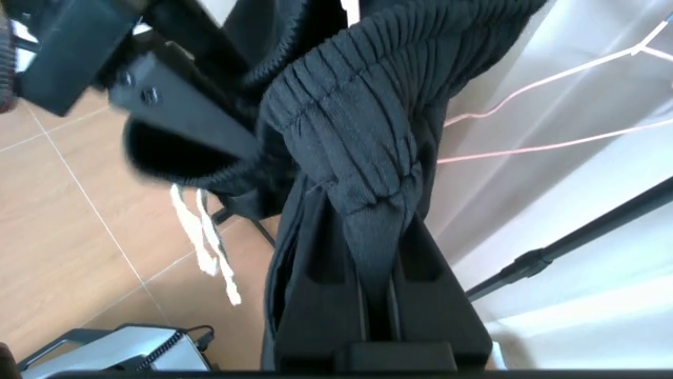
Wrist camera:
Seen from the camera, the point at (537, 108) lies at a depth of 0.680 m.
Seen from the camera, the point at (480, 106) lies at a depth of 0.754 m.
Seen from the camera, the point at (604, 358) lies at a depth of 0.890 m.
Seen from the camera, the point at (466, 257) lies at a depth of 1.046 m.
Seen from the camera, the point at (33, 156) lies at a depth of 1.327 m.
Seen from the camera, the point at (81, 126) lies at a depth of 1.444 m.
